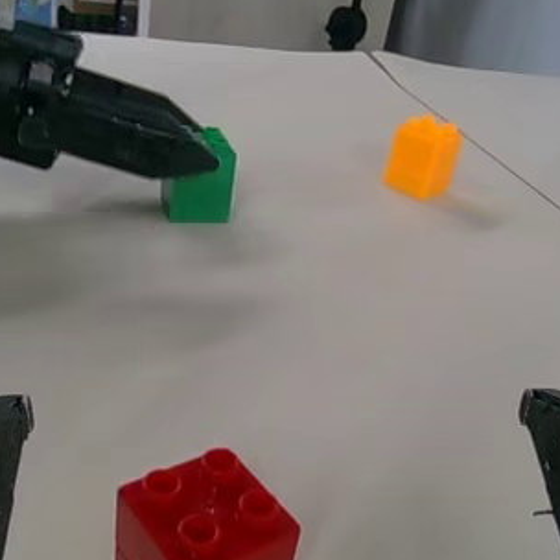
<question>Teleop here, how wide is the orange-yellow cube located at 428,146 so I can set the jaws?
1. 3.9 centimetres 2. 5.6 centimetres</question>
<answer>1</answer>
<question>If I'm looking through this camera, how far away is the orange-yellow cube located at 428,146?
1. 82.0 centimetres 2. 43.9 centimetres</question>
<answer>2</answer>
